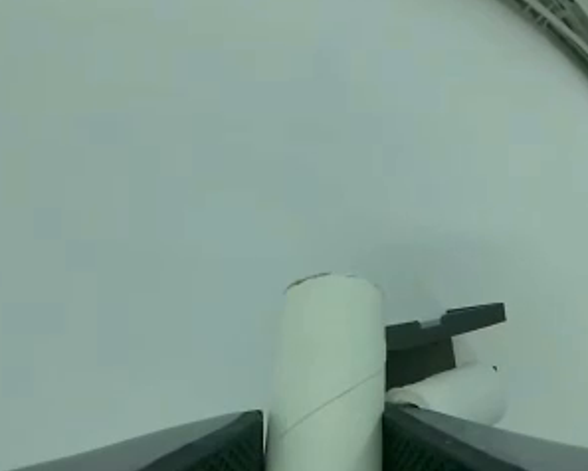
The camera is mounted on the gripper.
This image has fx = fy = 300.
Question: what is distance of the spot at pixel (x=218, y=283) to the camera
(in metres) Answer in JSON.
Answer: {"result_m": 0.281}

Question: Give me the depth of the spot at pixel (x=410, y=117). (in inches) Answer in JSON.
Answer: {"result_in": 18.1}

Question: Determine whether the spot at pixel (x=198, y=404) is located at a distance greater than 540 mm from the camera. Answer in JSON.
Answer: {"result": false}

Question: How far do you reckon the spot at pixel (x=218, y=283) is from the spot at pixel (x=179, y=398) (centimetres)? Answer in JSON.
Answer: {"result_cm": 11.2}

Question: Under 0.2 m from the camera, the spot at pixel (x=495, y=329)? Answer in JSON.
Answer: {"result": false}

